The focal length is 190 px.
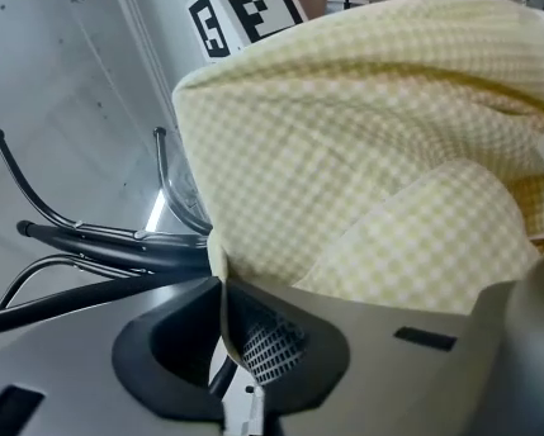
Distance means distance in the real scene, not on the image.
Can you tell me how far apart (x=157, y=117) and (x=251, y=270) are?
11.993 feet

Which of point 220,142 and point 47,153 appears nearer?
point 220,142

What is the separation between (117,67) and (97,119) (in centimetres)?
86.9

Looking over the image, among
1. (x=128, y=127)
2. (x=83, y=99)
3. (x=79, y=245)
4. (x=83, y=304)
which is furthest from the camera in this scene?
(x=128, y=127)

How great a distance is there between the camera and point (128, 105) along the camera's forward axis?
209.2cm

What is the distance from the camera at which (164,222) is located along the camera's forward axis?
3256 mm

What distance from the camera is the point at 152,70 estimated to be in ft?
5.47

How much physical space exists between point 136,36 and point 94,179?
2.00 m

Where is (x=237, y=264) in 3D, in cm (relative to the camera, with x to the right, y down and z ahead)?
(-2.0, 2.8, 11.6)

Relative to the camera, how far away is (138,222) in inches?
109.77

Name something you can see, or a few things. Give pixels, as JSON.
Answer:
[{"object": "cloth", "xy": [375, 180]}]

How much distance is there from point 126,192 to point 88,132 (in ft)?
3.68

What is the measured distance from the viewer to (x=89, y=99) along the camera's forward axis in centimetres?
152.3

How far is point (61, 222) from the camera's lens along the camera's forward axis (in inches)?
5.46

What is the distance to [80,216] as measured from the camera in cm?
168.0

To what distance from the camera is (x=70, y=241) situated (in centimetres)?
14.0

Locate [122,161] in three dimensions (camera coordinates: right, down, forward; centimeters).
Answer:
(-233.4, -84.5, 232.7)

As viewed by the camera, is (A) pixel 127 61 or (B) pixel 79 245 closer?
(B) pixel 79 245
